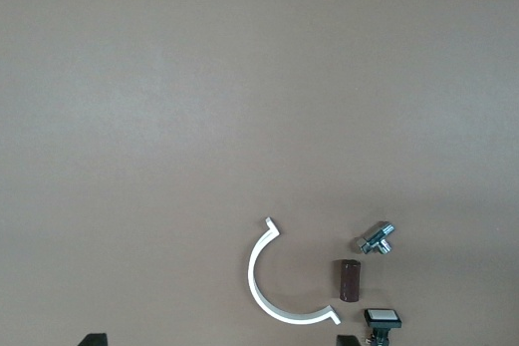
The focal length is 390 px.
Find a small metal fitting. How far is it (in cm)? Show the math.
Location: (373, 241)
Edge pixels: (364, 252), (394, 228)
Span in the image = √((394 − 364)² + (252 − 228)²) = 38 px
Actual span ≈ 5.7 cm
Depth = focal length × actual span / span in the image = 390 × 5.7 / 38 = 58.5 cm
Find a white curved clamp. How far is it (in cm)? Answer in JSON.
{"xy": [277, 313], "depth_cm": 60.9}
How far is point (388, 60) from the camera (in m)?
0.559
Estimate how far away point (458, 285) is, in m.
0.609
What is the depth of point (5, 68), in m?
0.587
